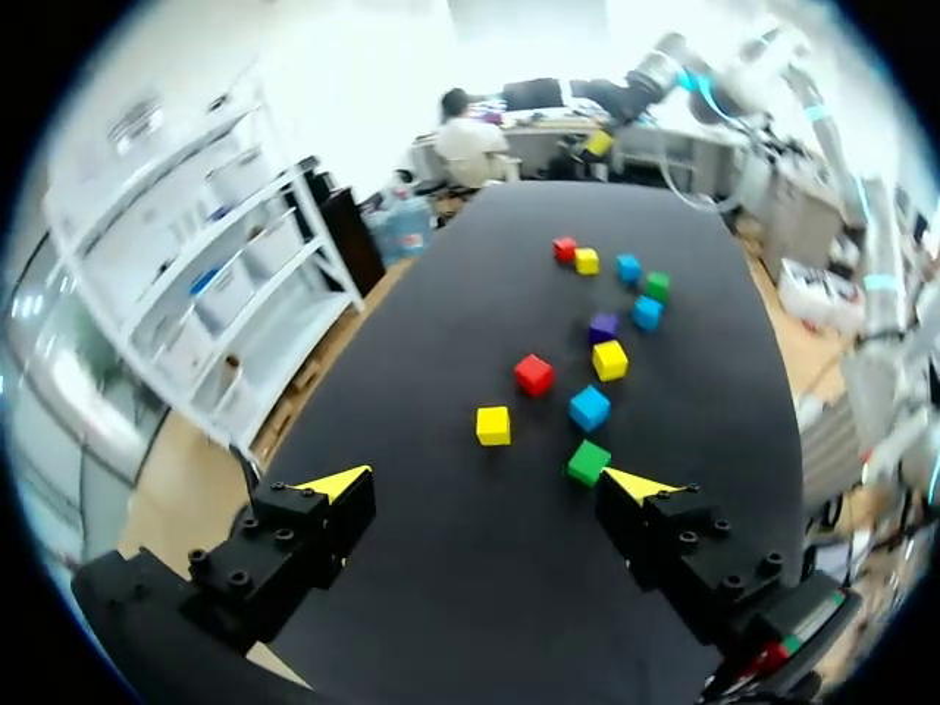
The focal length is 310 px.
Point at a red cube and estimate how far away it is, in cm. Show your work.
Pixel: (533, 373)
Opposite edges: (521, 361), (548, 388)
Apparent size = sqrt((548 - 521)^2 + (388 - 361)^2) = 38 px
True size: about 4.4 cm
Distance = focal length * true size / apparent size = 310 * 4.4 / 38 = 35.9 cm
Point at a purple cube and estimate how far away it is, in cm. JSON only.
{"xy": [602, 331], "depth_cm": 35.8}
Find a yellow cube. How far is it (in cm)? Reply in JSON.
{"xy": [608, 359], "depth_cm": 32.9}
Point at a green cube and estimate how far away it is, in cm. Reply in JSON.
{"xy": [585, 466], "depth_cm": 25.9}
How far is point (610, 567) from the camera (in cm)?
21.5
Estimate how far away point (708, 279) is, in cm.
42.2
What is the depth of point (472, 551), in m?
0.252
